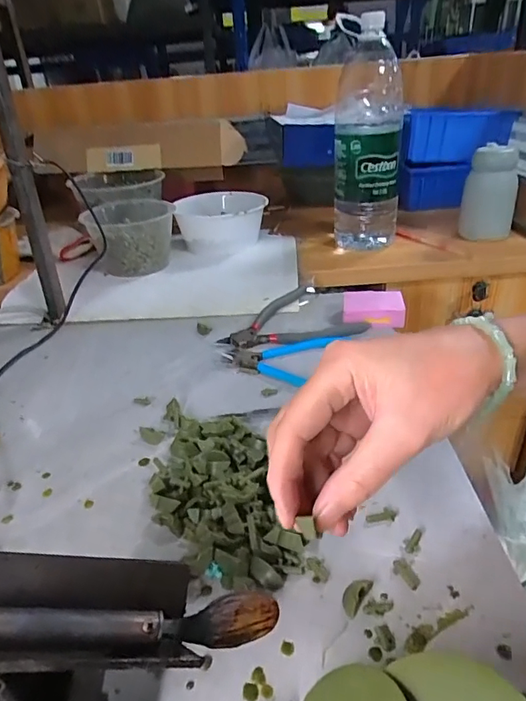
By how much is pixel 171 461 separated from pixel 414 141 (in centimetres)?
78.8

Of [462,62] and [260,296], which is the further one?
[462,62]

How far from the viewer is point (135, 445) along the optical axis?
424 mm

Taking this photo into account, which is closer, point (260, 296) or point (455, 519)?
point (455, 519)

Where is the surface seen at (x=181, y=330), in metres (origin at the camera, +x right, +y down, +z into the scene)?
(-0.106, -0.025, 0.610)

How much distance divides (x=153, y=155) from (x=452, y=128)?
0.576 m

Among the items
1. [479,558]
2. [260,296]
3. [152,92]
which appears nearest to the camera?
[479,558]

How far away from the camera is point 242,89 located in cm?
120.6

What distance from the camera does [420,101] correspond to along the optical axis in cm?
108.1

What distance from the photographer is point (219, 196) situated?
0.890 m

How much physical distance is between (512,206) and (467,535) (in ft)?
2.037

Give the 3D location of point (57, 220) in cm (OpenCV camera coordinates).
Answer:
(-46.0, -29.0, 104.9)

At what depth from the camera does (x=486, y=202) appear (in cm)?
74.6

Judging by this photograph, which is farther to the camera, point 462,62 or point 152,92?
point 152,92

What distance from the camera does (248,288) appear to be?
0.691 meters

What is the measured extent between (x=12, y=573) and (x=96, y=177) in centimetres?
84.5

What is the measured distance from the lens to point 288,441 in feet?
0.759

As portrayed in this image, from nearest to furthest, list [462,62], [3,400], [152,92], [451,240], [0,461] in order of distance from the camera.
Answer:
[0,461]
[3,400]
[451,240]
[462,62]
[152,92]

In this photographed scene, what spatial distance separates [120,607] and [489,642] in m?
0.203

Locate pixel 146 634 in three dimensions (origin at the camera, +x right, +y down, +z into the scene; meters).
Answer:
(-0.052, 0.127, 0.209)

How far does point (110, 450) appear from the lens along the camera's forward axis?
16.52 inches

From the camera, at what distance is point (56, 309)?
2.213ft

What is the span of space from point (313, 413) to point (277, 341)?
327 mm
